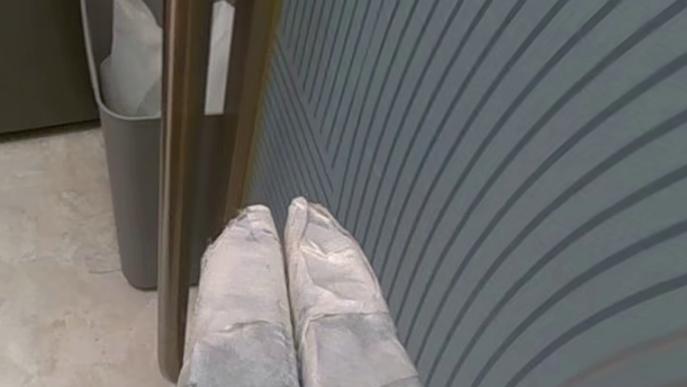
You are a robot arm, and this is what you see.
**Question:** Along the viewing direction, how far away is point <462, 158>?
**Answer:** About 11.0 in.

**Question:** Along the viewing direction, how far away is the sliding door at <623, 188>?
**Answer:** About 8.4 in.

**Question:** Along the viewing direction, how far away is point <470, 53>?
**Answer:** About 10.4 in.

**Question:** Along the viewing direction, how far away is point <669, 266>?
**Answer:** About 7.9 in.

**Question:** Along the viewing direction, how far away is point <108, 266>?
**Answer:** About 32.2 in.

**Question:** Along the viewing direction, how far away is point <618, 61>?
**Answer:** About 8.2 in.

